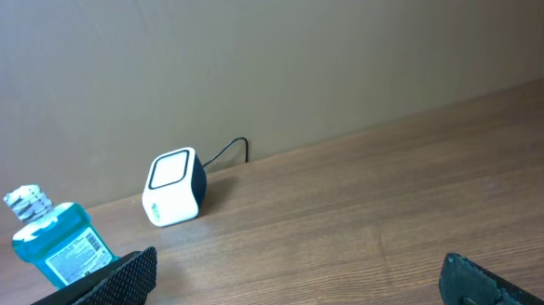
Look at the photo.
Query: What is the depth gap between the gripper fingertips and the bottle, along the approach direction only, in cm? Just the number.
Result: 19.8
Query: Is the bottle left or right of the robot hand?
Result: left
